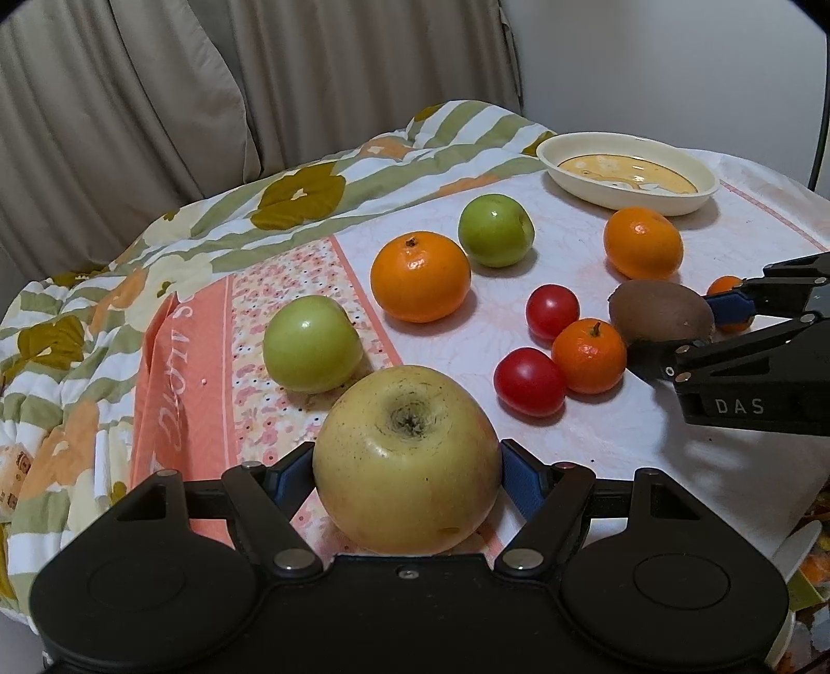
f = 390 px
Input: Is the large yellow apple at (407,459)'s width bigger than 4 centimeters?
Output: yes
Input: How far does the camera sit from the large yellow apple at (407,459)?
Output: about 11.1 centimeters
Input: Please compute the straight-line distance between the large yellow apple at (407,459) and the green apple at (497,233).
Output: about 18.1 centimeters
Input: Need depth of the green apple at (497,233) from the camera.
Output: about 24.0 centimeters
